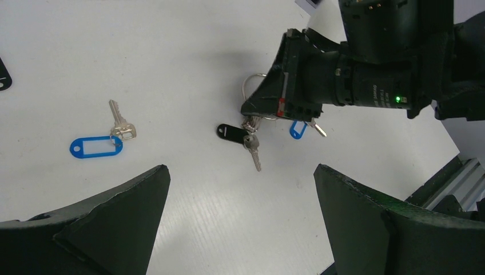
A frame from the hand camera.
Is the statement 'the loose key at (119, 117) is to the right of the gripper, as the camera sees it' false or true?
False.

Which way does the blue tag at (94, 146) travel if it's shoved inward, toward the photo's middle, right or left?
Right.

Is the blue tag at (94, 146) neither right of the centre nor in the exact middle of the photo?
Yes.

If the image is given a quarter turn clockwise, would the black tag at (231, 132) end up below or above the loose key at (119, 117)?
Below.

